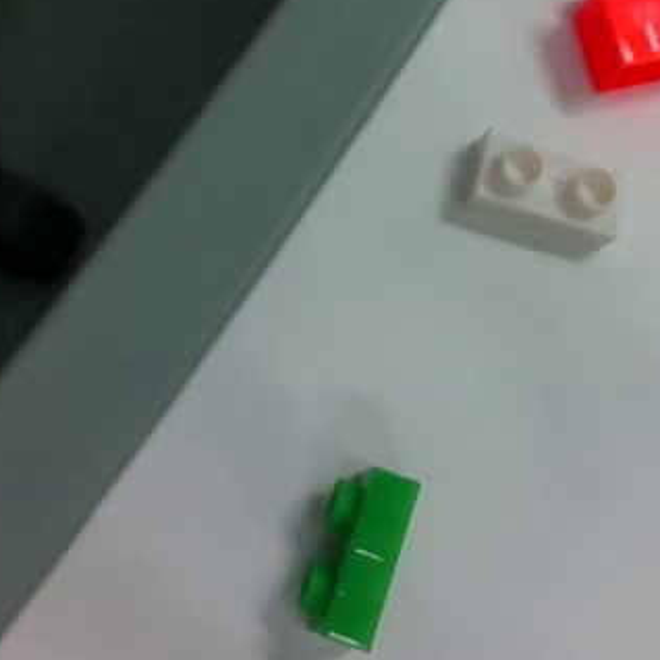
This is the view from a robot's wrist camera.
<question>How big is the green block along its longest side (centimetres)? A rough figure will do.</question>
<answer>3cm.</answer>
<question>What's the distance from my viewpoint to the green block (centimetres)? A rough figure will do.</question>
<answer>23cm.</answer>
